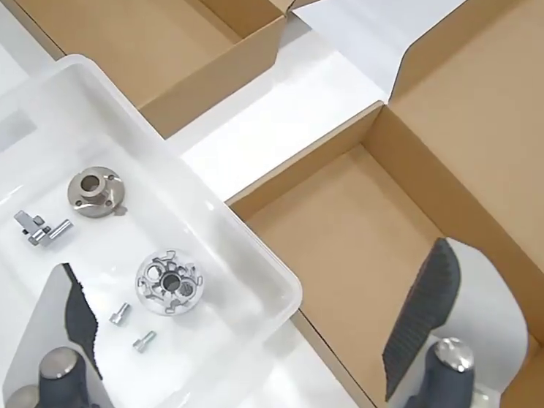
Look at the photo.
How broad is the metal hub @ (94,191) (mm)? 55 mm, roughly.
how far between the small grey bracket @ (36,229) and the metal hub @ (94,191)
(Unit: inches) Around 2.5 in.
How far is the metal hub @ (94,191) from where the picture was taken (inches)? The depth is 13.5 in.
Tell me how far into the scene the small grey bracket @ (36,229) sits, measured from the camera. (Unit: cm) Somewhere near 33.2 cm.
